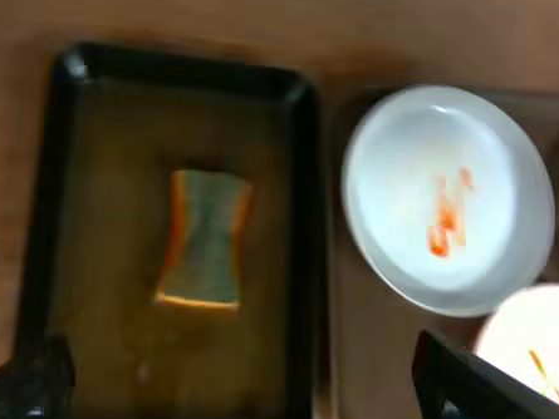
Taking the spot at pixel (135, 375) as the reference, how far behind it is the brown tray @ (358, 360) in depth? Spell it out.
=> two inches
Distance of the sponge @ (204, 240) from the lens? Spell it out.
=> eleven inches
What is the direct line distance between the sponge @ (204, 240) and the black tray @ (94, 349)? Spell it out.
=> four inches
